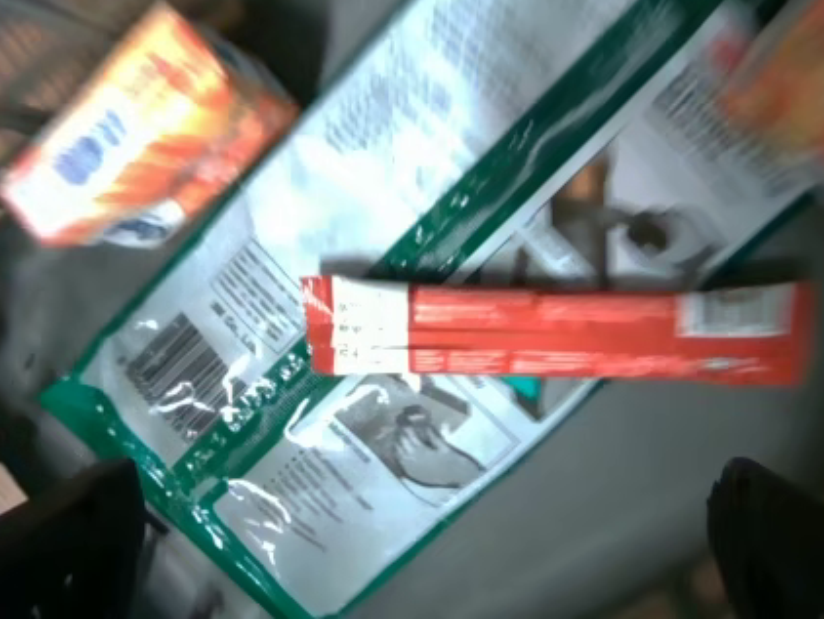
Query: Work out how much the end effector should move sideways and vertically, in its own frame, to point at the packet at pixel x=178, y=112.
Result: 6.4 centimeters to the left, 3.5 centimeters up.
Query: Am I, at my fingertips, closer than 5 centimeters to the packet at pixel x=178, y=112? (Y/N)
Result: N.
